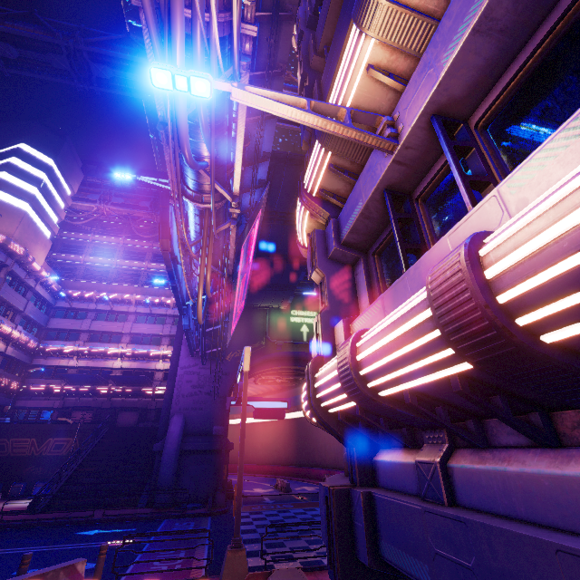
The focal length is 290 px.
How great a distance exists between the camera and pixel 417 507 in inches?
115

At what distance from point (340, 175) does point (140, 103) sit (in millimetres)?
90589

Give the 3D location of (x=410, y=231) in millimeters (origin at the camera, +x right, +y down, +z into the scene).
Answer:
(1771, -856, 4246)

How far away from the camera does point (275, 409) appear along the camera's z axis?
24.0 meters

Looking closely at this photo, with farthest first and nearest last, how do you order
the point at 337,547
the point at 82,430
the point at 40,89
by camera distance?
the point at 40,89 → the point at 82,430 → the point at 337,547

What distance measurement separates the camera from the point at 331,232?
5953 mm

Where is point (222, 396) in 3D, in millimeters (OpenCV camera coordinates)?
(-5959, 9398, 25594)

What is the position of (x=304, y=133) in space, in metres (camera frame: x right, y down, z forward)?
(0.40, -4.47, 8.29)

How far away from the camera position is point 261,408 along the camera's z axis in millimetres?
23859

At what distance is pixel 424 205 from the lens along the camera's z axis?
4.32m

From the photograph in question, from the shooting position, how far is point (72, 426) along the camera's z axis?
29188 millimetres

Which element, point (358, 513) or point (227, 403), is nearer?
point (358, 513)

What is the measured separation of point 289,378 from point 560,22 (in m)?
36.1

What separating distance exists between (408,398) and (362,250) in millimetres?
3491

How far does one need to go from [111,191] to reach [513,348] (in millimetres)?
60731

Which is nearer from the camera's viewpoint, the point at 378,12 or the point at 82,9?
the point at 378,12

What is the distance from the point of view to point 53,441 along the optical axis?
1116 inches

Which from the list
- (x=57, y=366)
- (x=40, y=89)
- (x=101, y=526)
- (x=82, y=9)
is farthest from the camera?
(x=40, y=89)

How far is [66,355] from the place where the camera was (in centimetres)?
3638

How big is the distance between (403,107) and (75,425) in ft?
125

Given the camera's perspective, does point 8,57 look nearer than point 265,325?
Yes

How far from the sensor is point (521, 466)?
226cm

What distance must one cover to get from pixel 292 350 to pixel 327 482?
24315 millimetres
